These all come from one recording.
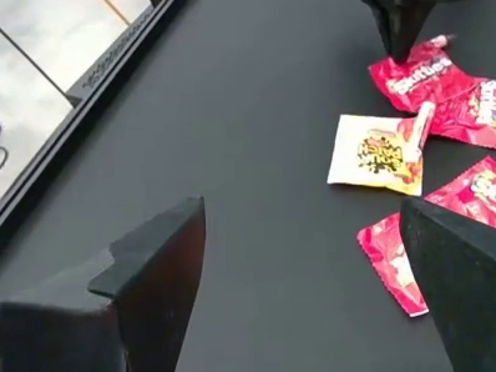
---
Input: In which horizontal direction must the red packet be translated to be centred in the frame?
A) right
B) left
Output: B) left
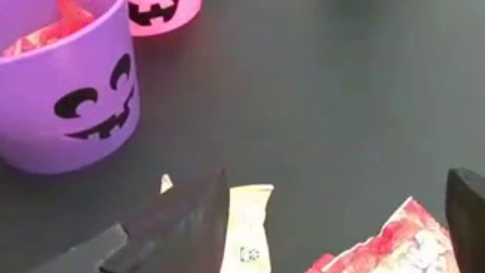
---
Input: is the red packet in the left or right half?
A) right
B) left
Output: A) right
